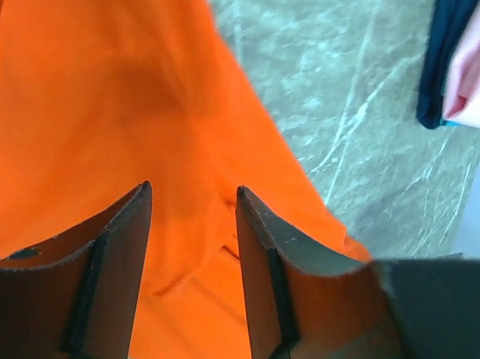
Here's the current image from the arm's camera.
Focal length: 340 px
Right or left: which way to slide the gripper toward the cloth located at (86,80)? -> left
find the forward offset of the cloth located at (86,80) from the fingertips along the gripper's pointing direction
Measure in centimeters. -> 6.2 cm
